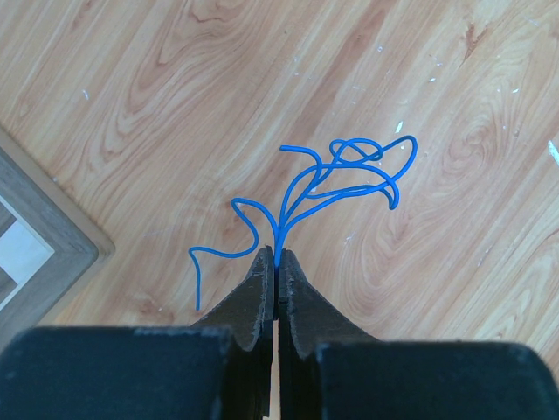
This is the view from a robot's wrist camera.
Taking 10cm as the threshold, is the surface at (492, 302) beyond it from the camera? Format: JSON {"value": true}
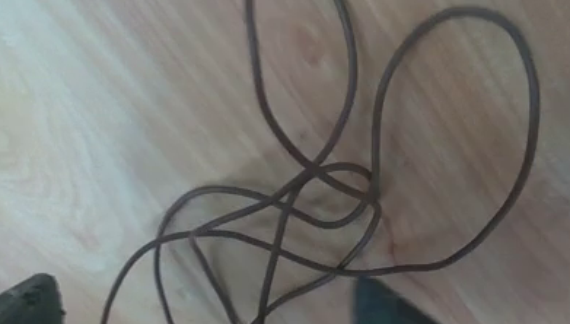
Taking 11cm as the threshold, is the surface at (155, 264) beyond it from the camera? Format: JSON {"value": true}
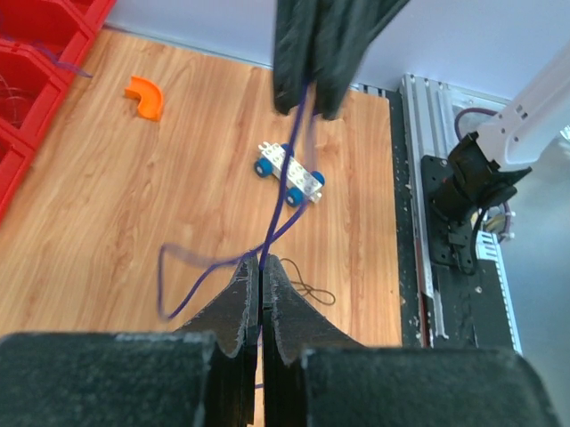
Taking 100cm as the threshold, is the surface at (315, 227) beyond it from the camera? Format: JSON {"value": false}
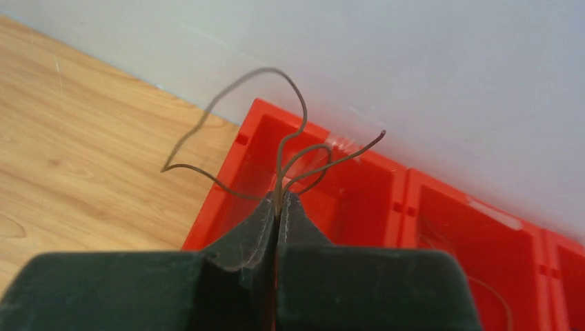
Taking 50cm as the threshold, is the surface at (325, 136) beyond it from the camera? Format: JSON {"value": false}
